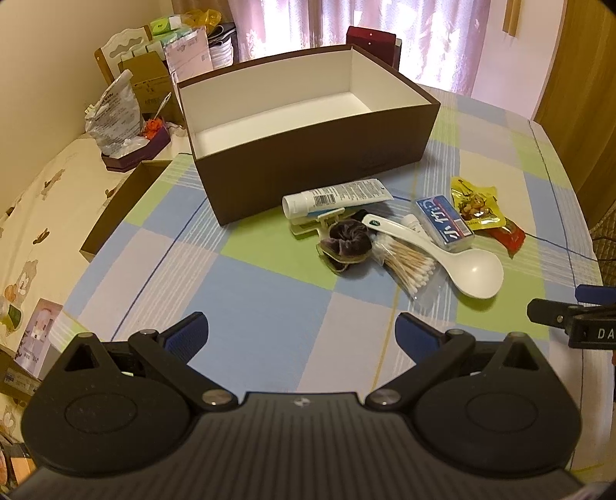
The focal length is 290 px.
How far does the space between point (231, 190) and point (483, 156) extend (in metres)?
0.444

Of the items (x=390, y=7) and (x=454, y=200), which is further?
(x=390, y=7)

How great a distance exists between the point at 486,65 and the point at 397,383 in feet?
4.842

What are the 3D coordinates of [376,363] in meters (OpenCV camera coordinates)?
(0.073, 0.114, 0.252)

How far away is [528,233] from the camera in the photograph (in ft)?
1.089

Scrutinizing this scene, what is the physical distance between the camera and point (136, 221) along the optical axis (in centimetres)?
37.7

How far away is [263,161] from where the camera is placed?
309 millimetres

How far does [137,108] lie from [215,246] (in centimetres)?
97.9

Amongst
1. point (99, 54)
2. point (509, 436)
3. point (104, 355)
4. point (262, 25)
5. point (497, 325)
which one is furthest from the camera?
point (262, 25)

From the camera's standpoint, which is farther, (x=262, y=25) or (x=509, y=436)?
(x=262, y=25)

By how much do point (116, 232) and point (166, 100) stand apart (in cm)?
87.1

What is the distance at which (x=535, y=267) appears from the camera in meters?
0.299

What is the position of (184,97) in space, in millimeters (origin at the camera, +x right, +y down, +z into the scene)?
(-197, -249, 414)

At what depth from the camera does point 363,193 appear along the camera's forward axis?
1.110 feet

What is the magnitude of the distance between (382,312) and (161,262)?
0.268m

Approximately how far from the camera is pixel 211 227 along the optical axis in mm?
363

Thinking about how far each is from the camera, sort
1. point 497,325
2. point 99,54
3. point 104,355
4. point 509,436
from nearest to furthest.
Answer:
point 509,436 < point 104,355 < point 497,325 < point 99,54

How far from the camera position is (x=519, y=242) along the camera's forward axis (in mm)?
312

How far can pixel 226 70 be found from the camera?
40.7 centimetres

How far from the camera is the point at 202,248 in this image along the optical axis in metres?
0.343

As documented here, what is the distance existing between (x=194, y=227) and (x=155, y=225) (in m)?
0.064

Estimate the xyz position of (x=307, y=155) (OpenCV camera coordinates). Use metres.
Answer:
(0.007, -0.105, 0.328)
